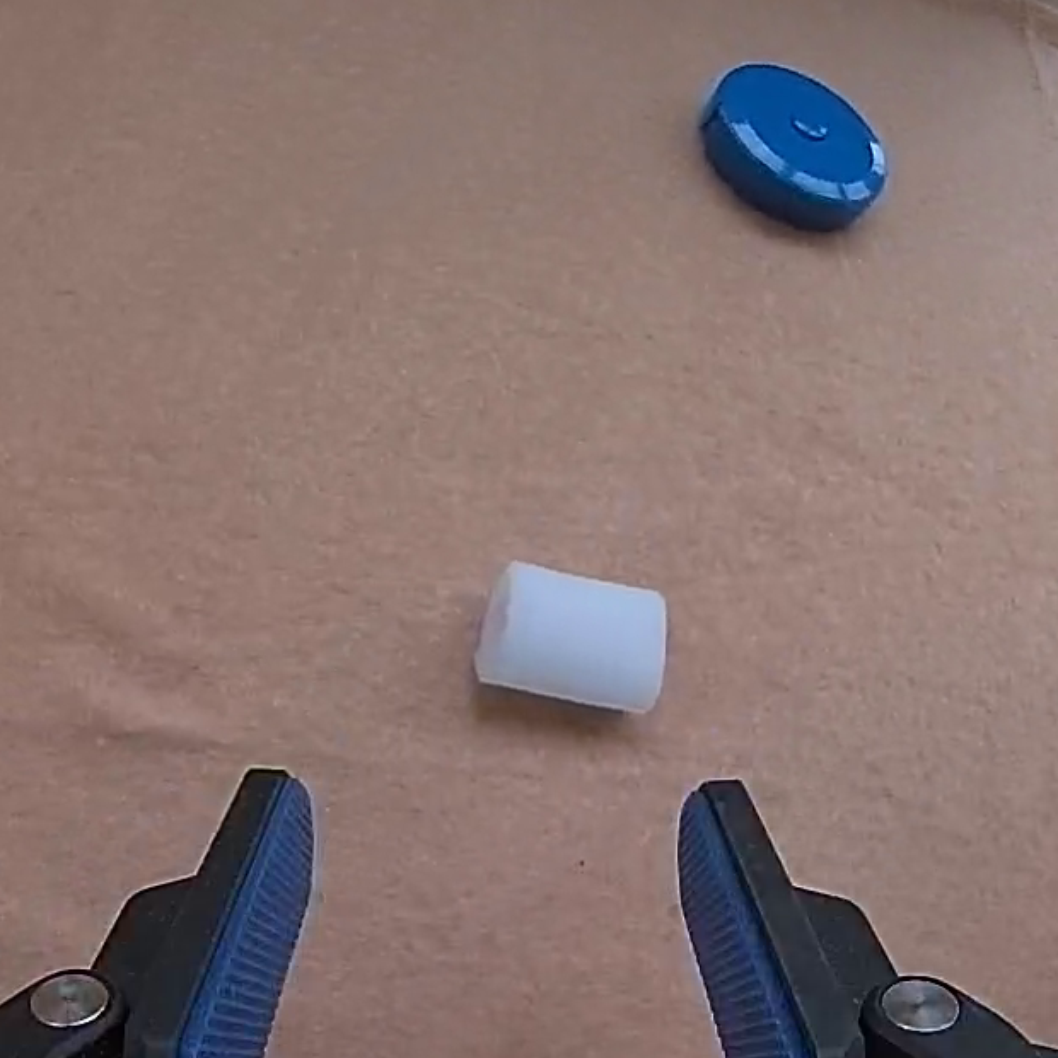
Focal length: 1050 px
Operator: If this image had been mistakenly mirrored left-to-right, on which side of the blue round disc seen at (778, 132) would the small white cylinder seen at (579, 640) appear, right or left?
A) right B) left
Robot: A
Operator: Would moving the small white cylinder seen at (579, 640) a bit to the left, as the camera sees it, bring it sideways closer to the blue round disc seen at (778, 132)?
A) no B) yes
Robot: A
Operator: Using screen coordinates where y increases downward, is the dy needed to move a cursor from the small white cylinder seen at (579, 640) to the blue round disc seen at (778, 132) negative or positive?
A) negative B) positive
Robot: A
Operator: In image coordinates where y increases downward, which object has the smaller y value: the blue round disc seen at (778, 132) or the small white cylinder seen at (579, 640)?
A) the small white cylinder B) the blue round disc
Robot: B
